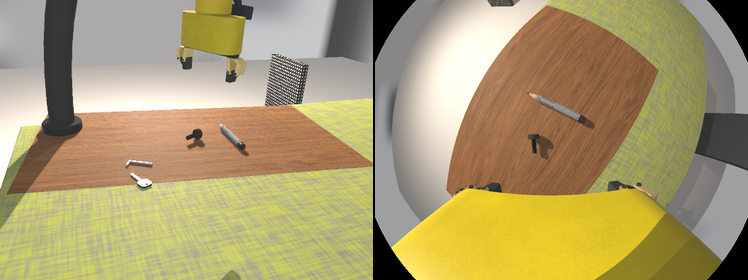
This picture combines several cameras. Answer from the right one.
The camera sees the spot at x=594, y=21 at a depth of 22.3 centimetres.
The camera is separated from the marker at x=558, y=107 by 24.2 centimetres.
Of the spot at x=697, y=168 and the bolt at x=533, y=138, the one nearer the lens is the bolt at x=533, y=138.
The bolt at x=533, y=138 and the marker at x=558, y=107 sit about 7.9 centimetres from each other.
